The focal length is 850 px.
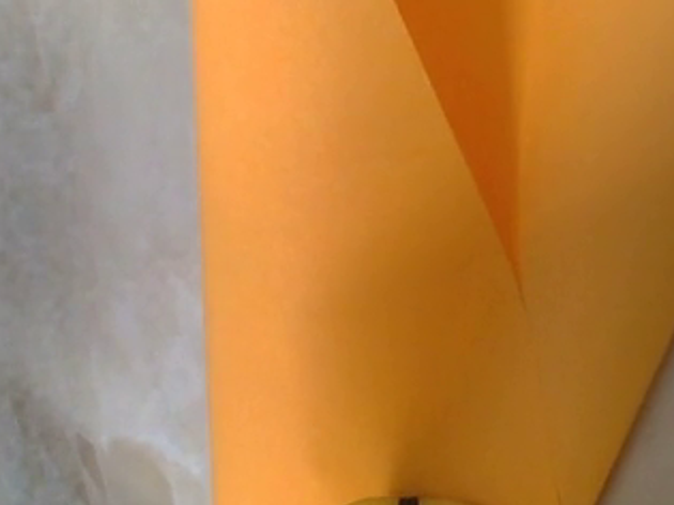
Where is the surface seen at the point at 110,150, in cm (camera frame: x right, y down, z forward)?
(-3.8, -1.7, 14.7)

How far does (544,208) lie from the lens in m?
0.07

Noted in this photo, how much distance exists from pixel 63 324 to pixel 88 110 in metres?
0.05

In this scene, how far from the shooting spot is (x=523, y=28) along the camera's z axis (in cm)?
7.2

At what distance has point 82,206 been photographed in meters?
0.16

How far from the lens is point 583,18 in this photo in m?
0.07

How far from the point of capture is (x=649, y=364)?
70 mm

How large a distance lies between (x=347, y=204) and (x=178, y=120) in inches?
1.93

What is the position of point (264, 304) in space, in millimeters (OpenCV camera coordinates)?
(-8, 6, 100)

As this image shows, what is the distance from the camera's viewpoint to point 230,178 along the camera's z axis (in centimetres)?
10.1

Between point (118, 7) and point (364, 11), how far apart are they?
0.222 ft

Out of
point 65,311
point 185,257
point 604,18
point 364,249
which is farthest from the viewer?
point 65,311

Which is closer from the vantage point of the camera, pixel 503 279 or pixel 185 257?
pixel 503 279

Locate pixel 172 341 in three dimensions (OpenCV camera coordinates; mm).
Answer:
(-26, 14, 139)

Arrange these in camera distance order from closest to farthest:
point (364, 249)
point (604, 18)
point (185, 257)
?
1. point (604, 18)
2. point (364, 249)
3. point (185, 257)

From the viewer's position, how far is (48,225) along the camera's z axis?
0.565 feet

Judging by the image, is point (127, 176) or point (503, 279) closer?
point (503, 279)

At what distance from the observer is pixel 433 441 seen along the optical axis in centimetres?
8.7

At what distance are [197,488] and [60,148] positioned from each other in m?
0.07

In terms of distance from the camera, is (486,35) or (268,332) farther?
(268,332)

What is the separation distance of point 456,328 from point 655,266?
2.2cm

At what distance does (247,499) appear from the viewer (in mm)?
112
